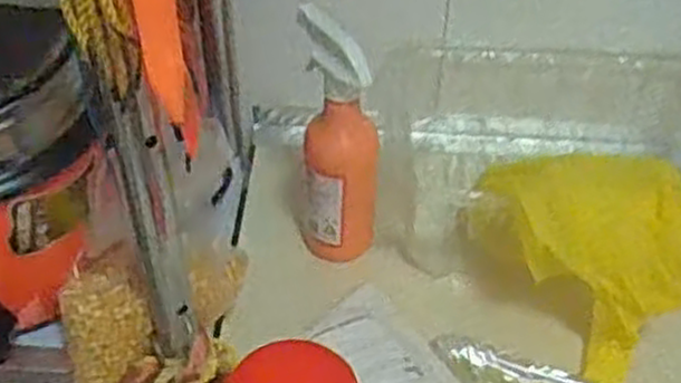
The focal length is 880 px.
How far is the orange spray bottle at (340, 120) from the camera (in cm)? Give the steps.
Opposite edges: (335, 20), (340, 262)
Physical span ≈ 21.0 cm
Span in the image = √((340 - 335)² + (262 - 20)²) = 242 px
Distance = focal length × physical span / span in the image = 880 × 21.0 / 242 = 76.4 cm
